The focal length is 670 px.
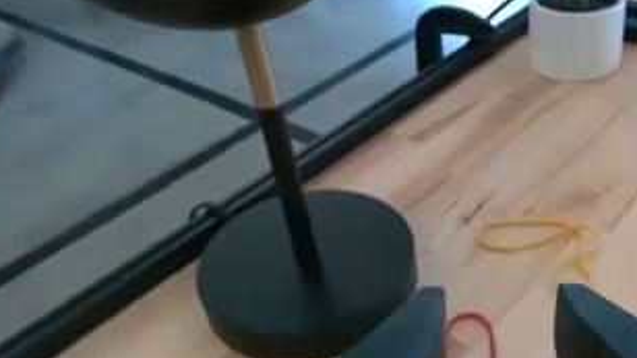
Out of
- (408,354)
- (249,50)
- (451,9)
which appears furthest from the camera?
(451,9)

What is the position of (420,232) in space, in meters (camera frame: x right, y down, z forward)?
(0.081, 0.042, 0.518)

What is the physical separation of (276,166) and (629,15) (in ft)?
1.83

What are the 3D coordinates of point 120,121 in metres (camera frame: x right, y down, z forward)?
(-0.720, -0.214, 2.693)

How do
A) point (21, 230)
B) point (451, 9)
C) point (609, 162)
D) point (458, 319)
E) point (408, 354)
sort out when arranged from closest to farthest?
point (408, 354), point (458, 319), point (609, 162), point (451, 9), point (21, 230)

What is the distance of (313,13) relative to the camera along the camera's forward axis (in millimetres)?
3322

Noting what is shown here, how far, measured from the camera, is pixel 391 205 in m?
0.51

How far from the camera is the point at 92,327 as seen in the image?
0.49 metres

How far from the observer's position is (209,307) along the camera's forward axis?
1.497 feet

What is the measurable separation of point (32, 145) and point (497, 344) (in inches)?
98.04

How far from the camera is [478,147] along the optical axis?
0.60 metres

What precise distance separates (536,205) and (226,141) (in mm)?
1981

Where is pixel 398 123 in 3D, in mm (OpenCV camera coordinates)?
(80, -55, 663)

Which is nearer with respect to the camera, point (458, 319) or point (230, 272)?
point (458, 319)

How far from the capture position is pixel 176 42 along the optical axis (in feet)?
10.69

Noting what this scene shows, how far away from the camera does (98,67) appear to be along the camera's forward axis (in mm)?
3139

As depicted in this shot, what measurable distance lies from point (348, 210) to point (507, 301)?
0.460 feet

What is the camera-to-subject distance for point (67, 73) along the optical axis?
123.72 inches

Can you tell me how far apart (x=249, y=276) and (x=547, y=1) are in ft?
1.45

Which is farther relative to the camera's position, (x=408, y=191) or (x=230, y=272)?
(x=408, y=191)

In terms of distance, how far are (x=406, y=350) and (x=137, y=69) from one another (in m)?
3.10

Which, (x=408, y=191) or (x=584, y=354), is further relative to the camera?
(x=408, y=191)

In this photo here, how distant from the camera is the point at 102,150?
2.53 metres
